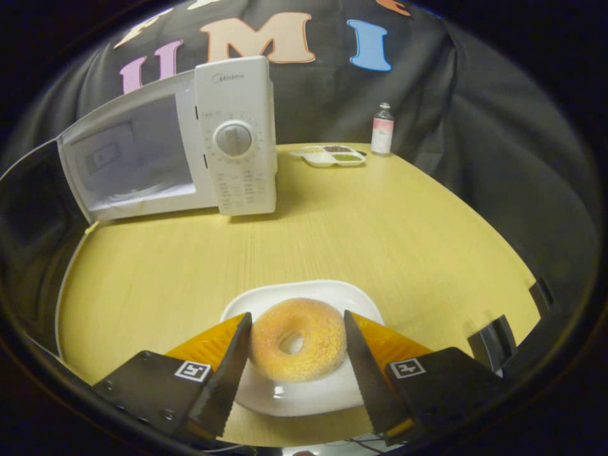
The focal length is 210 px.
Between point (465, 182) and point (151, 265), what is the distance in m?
1.042

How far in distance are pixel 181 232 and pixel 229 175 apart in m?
0.127

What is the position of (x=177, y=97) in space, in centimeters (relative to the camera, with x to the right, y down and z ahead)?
(-15.6, -18.8, 16.8)

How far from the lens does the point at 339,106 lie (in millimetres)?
568

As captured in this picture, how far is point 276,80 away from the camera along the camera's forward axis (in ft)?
1.561

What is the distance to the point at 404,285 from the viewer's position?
19.3cm

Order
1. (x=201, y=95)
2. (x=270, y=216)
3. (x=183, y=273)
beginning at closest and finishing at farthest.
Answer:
(x=201, y=95) → (x=183, y=273) → (x=270, y=216)

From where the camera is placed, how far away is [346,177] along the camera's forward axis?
0.415m

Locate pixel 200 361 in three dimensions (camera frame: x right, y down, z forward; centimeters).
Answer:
(-4.9, 7.3, 6.8)

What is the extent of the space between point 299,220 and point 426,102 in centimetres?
80.0

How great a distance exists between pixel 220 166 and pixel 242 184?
39 millimetres

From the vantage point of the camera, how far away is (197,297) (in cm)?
17.9

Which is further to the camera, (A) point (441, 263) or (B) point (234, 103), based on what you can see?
(A) point (441, 263)

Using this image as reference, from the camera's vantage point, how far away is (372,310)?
0.162 meters

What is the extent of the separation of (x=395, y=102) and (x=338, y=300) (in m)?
0.779

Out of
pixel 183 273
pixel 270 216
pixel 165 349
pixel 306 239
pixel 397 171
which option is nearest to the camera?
pixel 165 349

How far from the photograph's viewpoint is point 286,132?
61.3cm

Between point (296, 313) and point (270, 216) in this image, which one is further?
point (270, 216)

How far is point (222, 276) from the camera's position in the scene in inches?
8.05

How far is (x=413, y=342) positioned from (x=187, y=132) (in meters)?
0.325

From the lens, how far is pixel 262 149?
214 mm

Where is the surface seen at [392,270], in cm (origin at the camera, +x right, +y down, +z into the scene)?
(10.1, 5.4, 21.1)

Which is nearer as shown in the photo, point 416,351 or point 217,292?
point 416,351
